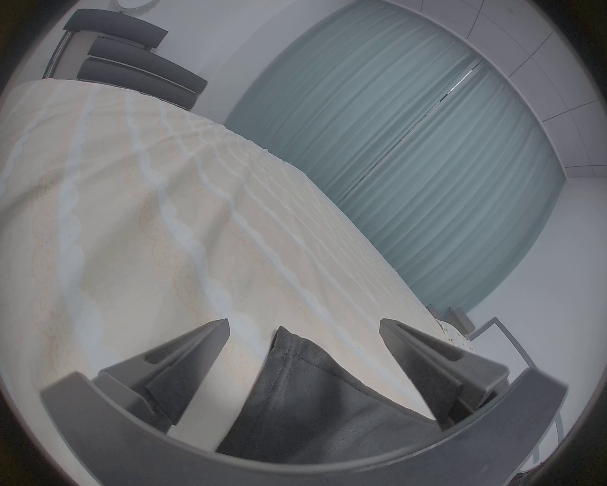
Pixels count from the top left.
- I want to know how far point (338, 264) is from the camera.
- Close to 11.5 inches.
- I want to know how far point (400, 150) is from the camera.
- Close to 43.6 inches.
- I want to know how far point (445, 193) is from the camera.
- Close to 41.5 inches.
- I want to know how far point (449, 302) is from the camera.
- Close to 48.0 inches.
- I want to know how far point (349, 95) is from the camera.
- Close to 43.7 inches.
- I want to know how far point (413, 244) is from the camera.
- Close to 48.6 inches.
